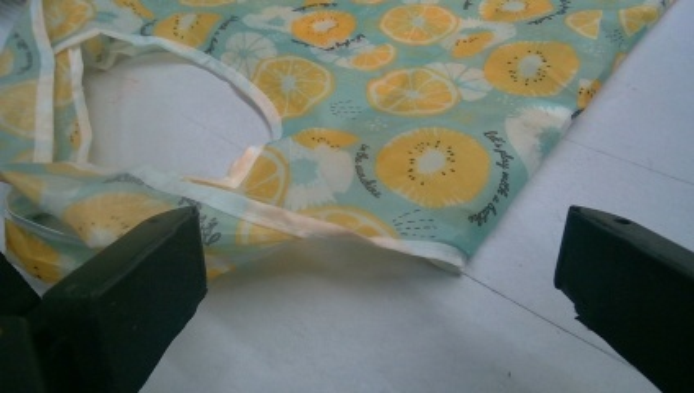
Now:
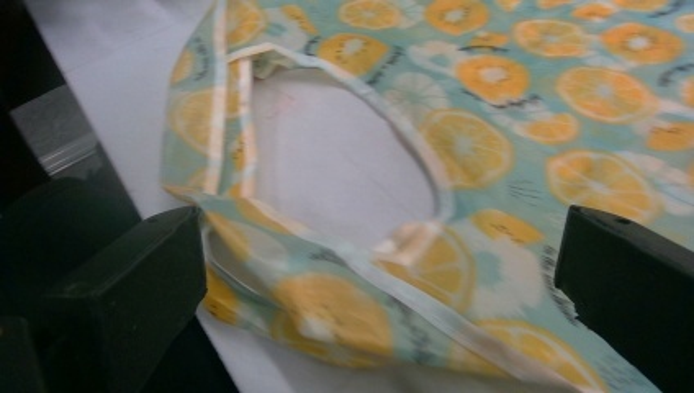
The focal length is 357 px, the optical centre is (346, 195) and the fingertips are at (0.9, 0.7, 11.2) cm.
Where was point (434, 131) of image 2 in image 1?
[264, 78]
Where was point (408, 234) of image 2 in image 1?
[237, 163]
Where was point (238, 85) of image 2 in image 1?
[69, 74]
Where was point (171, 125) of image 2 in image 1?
out of view
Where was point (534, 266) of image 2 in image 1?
[348, 161]
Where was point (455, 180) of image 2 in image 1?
[283, 113]
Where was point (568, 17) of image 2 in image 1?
out of view
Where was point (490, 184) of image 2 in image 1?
[312, 108]
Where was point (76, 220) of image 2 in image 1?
out of view
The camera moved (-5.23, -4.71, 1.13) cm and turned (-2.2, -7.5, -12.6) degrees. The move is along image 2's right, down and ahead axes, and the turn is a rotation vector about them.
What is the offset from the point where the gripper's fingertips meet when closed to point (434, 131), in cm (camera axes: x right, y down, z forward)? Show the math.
Same point in image 1: (264, 78)
Lens distortion: small
With the camera's turn undone = (264, 78) rotated by (2.2, 7.5, 12.6) degrees = (340, 55)
Parallax in x = 340 − 434 = -94 px
Pixels from centre = 340 − 346 = -6 px
Depth = (focal length × move right − pixels from centre × move ahead) ÷ parallax = (357 × (-5.23) − (-6) × 1.13) ÷ (-94) = (-1867.11 − (-6.78)) ÷ (-94) = -1860.33 ÷ (-94) = 19.8 cm
Right of the camera = (x − centre x) × depth ÷ focal length = (434 − 346) × 19.8 ÷ 357 = 4.9 cm
Down from the camera = (y − centre y) × depth ÷ focal length = (131 − 195) × 19.8 ÷ 357 = -3.5 cm
Offset = (right, down, depth) − fingertips = (4.9, -3.5, 19.8) − (0.9, 0.7, 11.2) = (4.0, -4.2, 8.6) cm
Between the fingers? no
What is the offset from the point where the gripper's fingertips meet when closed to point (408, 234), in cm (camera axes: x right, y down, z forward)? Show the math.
Same point in image 1: (237, 163)
Lens distortion: small
With the camera's turn undone = (237, 163) rotated by (2.2, 7.5, 12.6) degrees = (296, 133)
Parallax in x = 296 − 408 = -112 px
Pixels from centre = 296 − 346 = -50 px
Depth = (focal length × move right − pixels from centre × move ahead) ÷ parallax = (357 × (-5.23) − (-50) × 1.13) ÷ (-112) = (-1867.11 − (-56.5)) ÷ (-112) = -1810.61 ÷ (-112) = 16.2 cm
Right of the camera = (x − centre x) × depth ÷ focal length = (408 − 346) × 16.2 ÷ 357 = 2.8 cm
Down from the camera = (y − centre y) × depth ÷ focal length = (234 − 195) × 16.2 ÷ 357 = 1.8 cm
Offset = (right, down, depth) − fingertips = (2.8, 1.8, 16.2) − (0.9, 0.7, 11.2) = (1.9, 1.1, 5.0) cm
Between the fingers? no
